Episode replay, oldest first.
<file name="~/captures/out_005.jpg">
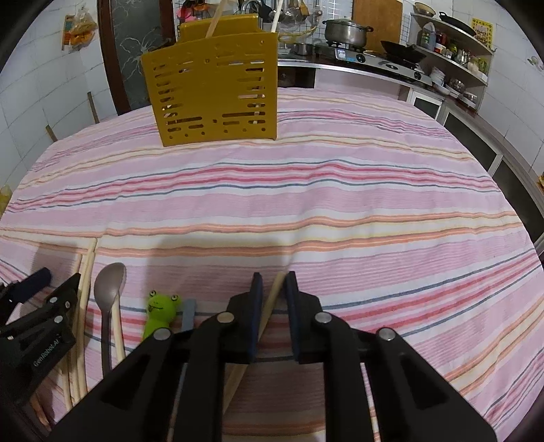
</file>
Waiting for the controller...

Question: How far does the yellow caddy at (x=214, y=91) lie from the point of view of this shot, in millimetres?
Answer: 190 millimeters.

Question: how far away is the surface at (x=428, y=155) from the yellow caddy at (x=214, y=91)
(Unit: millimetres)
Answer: 289 millimeters.

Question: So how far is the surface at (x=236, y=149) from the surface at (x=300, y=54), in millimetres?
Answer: 1267 millimeters.

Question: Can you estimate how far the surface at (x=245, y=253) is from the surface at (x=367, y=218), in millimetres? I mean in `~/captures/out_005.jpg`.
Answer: 98 millimeters.

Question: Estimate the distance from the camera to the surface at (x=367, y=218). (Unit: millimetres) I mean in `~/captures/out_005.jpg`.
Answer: 155 millimeters.

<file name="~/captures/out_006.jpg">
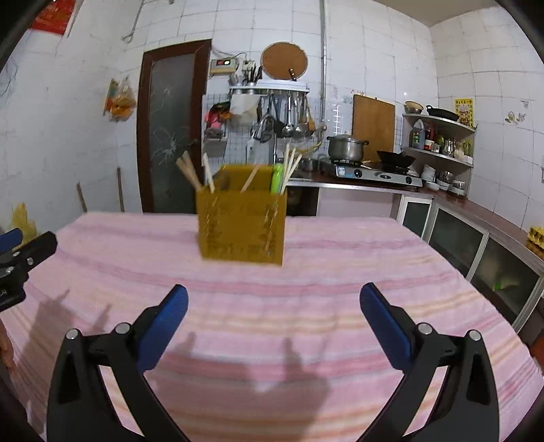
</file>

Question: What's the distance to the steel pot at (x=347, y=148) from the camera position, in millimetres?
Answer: 1209 millimeters.

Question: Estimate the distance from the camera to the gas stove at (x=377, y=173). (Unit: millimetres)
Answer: 1183 millimeters.

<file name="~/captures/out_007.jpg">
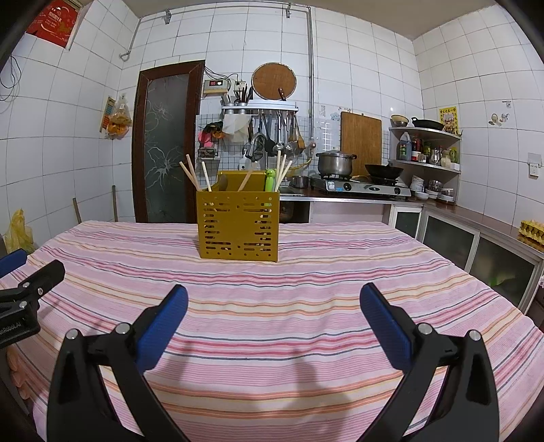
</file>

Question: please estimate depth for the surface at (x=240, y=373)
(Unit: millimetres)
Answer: 154 millimeters.

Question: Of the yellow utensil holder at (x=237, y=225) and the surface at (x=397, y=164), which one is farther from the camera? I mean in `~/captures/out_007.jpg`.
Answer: The surface at (x=397, y=164).

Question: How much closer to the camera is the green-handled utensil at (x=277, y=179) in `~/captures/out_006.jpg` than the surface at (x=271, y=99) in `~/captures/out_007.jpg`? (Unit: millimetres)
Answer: 1106 millimeters.

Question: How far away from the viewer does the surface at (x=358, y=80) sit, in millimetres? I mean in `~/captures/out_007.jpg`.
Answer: 1505 millimeters.

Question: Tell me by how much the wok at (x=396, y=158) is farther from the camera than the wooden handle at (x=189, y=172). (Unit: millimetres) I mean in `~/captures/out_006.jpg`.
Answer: 919 millimeters.

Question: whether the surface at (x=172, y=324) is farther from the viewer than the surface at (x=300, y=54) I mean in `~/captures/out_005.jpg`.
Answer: Nope.

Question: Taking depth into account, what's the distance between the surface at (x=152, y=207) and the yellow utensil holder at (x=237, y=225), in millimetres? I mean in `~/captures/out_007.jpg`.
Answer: 1666 millimeters.

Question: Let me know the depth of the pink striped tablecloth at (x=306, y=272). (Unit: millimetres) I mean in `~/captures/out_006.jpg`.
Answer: 347 millimeters.

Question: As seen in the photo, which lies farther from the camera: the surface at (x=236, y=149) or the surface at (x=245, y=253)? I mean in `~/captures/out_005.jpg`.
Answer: The surface at (x=236, y=149).

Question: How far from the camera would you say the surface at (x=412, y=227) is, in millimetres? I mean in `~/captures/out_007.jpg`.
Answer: 1313 millimeters.

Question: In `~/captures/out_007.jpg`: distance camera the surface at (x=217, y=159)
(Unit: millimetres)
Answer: 1597 millimeters.

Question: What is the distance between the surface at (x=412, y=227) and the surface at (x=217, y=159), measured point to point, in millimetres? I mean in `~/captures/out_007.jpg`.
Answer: 1606 millimeters.

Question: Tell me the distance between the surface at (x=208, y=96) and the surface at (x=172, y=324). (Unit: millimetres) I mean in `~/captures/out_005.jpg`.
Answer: 220 millimeters.

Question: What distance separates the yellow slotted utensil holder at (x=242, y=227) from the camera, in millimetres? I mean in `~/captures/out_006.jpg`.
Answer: 353 millimeters.

